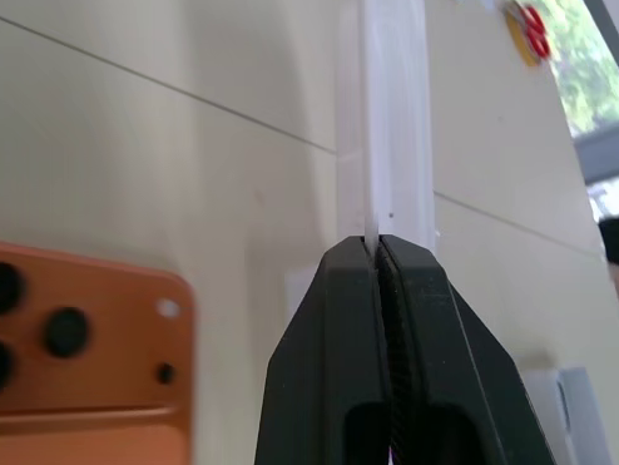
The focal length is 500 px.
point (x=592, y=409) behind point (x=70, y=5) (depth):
17.8cm
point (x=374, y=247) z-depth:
9.1cm
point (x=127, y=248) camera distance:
16.8cm
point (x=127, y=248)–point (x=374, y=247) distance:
10.6cm
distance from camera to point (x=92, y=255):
15.8cm
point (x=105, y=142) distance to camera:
17.2cm
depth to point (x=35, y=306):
13.5cm
